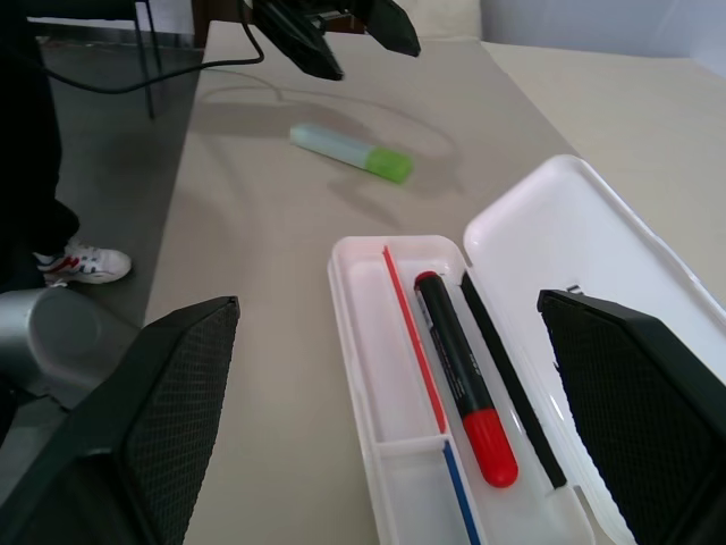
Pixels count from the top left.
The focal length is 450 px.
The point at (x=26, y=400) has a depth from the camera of 35.0 centimeters.
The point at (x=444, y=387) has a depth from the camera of 24.7 centimeters.
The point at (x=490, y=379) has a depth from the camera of 25.3 centimeters.
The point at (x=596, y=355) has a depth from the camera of 8.1 centimeters.
